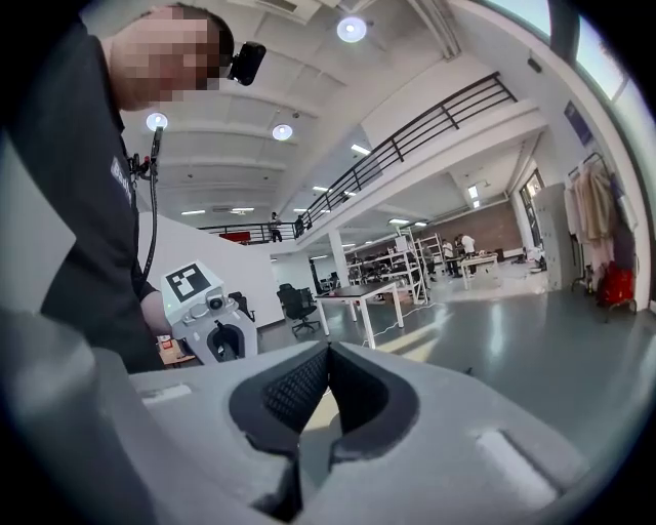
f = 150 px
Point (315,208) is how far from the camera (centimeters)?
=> 514.6 cm
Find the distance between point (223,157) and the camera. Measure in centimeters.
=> 432.2 cm
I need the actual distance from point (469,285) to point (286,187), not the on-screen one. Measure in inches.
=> 287.7 in
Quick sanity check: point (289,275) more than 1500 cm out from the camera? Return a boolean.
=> false
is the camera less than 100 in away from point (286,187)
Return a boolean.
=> false
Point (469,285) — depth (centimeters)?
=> 322.9 cm
